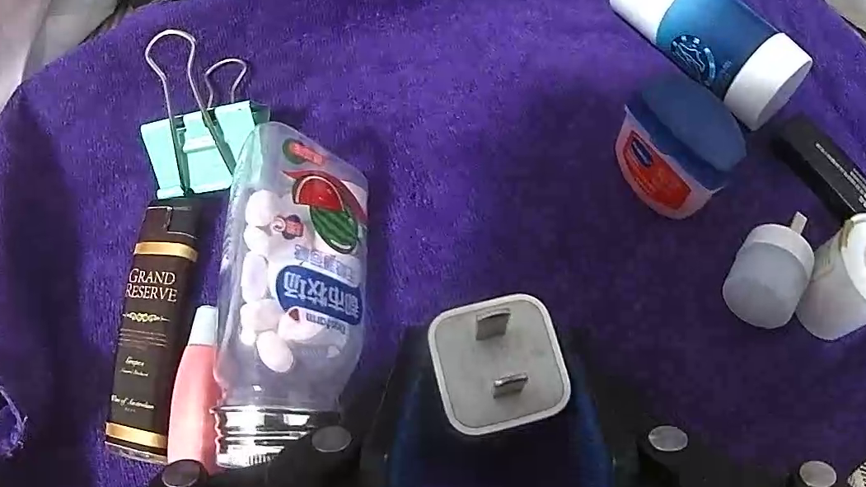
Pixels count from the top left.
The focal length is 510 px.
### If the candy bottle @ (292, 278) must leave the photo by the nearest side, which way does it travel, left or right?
left

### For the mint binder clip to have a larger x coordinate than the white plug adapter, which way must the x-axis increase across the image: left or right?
left

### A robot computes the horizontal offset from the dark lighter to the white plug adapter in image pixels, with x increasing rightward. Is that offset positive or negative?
positive

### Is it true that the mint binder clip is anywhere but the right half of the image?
yes

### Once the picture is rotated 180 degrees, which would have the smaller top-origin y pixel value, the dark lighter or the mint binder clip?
the dark lighter

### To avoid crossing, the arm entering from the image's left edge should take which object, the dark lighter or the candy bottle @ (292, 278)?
the dark lighter

